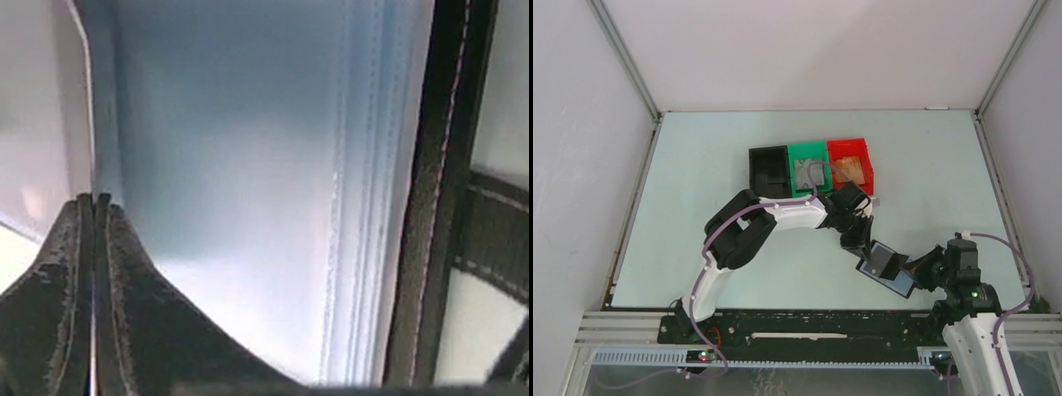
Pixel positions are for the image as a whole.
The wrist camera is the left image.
What is the Euclidean distance between the spot at x=326, y=178 and the holder at x=234, y=113 (m)?
Answer:
Approx. 0.022 meters
Looking at this photo, what's the depth of the holder at x=234, y=113 (m)?
Answer:
Approx. 0.159 meters
i need the depth for the spot at x=221, y=355
[m]
Answer:
Approx. 0.081 meters
